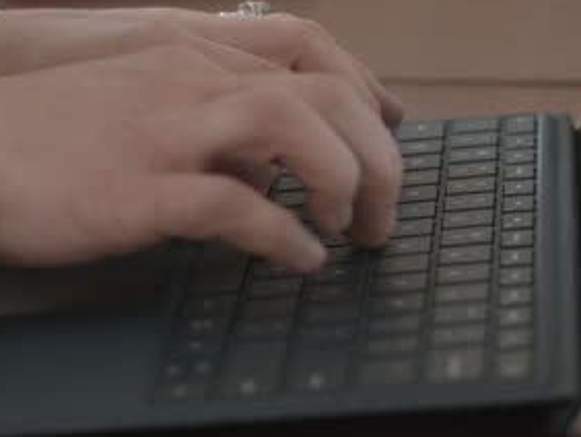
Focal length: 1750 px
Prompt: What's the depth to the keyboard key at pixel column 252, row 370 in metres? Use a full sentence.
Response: The depth of the keyboard key at pixel column 252, row 370 is 0.535 m.

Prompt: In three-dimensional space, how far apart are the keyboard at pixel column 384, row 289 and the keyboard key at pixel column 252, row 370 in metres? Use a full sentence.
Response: The keyboard at pixel column 384, row 289 and the keyboard key at pixel column 252, row 370 are 0.056 m apart.

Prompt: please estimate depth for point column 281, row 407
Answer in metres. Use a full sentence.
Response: The distance between the camera and point column 281, row 407 comes out to 0.521 m.

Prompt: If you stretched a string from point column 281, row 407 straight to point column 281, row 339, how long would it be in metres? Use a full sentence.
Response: The distance separating point column 281, row 407 and point column 281, row 339 is roughly 0.031 m.

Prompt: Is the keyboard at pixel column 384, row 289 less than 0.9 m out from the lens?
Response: Yes

